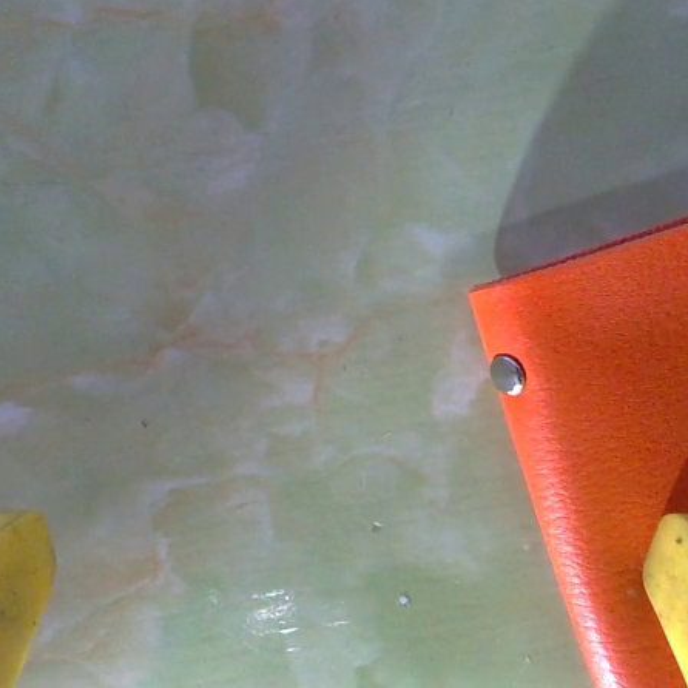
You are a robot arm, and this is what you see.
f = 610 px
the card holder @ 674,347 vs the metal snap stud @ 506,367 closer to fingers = the metal snap stud
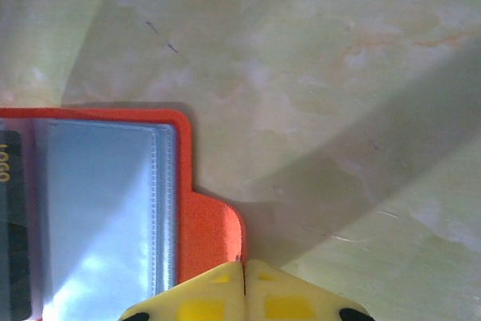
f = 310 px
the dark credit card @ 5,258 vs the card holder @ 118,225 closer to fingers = the card holder
